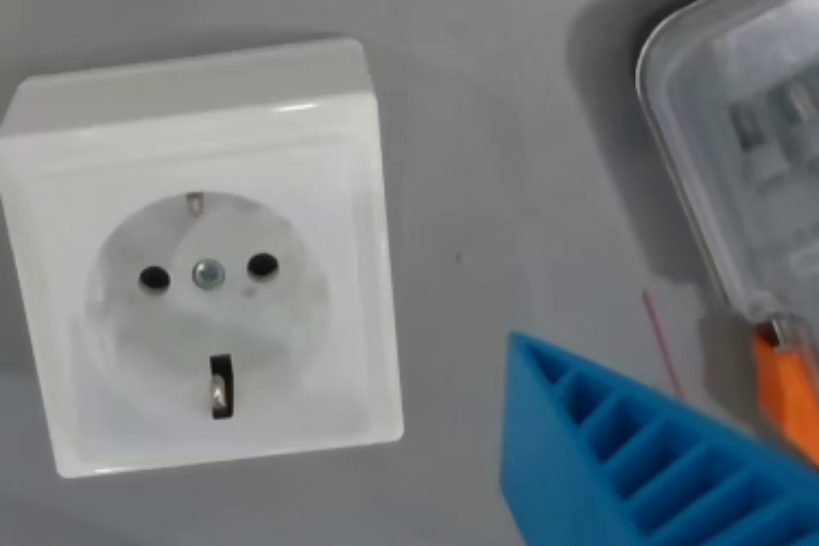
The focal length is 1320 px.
The white socket measures 5.9 cm across.
Measured from the camera, the white socket is 21.8 cm away.
